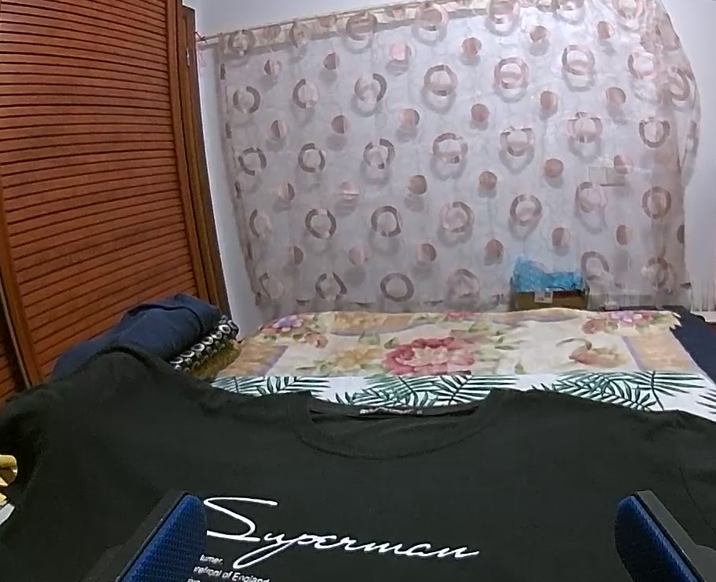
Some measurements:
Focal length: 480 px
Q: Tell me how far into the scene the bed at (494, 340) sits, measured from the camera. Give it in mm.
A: 1294 mm
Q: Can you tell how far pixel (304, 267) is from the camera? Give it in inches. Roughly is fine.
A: 93 in
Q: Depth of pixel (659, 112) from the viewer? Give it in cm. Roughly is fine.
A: 172 cm
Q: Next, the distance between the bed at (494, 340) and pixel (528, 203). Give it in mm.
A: 952 mm
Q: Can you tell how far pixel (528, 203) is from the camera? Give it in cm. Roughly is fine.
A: 201 cm
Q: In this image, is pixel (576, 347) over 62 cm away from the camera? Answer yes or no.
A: Yes
